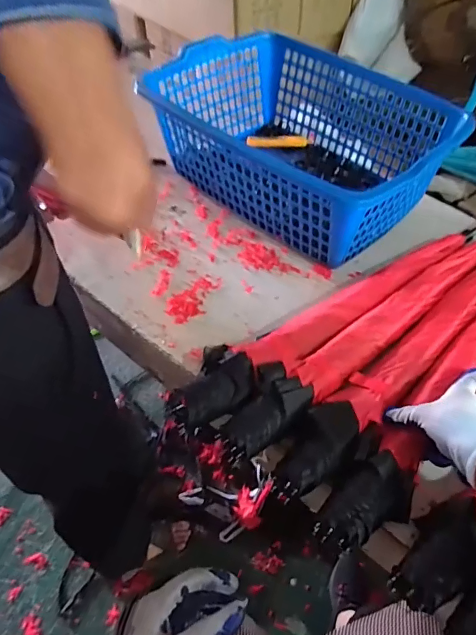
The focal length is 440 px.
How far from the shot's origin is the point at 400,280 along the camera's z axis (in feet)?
2.147

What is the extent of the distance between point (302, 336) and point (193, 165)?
1.239 feet

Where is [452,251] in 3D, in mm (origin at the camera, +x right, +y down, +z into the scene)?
(348, -105, 704)

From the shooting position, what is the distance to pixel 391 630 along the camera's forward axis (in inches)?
22.06

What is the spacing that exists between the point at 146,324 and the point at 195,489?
0.704m

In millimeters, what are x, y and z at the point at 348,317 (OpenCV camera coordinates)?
(156, 1, 613)

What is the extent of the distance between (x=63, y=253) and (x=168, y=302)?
196mm

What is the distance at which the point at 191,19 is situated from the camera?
1411 mm

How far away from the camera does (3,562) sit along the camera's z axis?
1.068m

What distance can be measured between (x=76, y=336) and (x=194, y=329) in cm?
17.1

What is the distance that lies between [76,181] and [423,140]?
2.146 feet

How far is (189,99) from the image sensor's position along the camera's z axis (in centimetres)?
86.0

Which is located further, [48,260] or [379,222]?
[379,222]

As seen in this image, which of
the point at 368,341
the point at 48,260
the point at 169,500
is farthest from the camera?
the point at 169,500

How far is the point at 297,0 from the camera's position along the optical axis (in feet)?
4.485

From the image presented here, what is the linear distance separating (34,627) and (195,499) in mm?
449

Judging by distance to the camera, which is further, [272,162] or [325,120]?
[325,120]

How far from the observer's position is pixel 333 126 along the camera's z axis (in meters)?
0.907

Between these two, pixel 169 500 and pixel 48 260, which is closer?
pixel 48 260

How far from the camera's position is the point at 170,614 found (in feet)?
1.105

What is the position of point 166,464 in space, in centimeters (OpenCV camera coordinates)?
(-19.6, 41.3, 121.3)

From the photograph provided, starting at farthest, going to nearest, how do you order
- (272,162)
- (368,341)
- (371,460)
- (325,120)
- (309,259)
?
(325,120), (309,259), (272,162), (368,341), (371,460)

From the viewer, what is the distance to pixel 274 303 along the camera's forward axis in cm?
68.0
